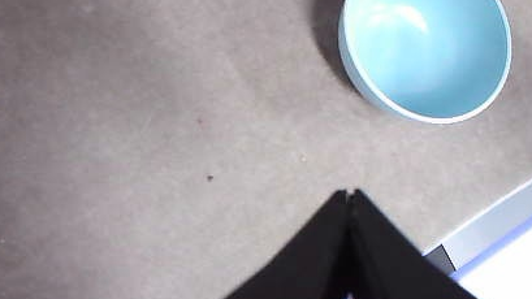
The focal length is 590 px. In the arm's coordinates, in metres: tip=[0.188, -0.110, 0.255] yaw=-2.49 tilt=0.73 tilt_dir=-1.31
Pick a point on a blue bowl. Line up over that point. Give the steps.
Blue bowl: at (423, 27)
Where the gripper would land: (215, 265)
Gap right in the image ≈ 0.137 m
Gap up in the image ≈ 0.165 m
Image right, in the arm's axes = (cos(yaw), sin(yaw)) = (cos(-2.49), sin(-2.49)) = (-0.795, -0.606)
Image up, in the arm's axes = (-sin(yaw), cos(yaw)) = (0.606, -0.795)
Move = gap right × image right + gap up × image up = 0.137 × (-0.795, -0.606) + 0.165 × (0.606, -0.795) = (-0.009, -0.214) m
Target = tip + move = (0.188, -0.110) + (-0.009, -0.214) = (0.179, -0.324) m
Length of the move = √((-0.009)² + (-0.214)²) = 0.214 m
Lined up already (within 0.02 m)? 0.214 ≥ 0.02, so no
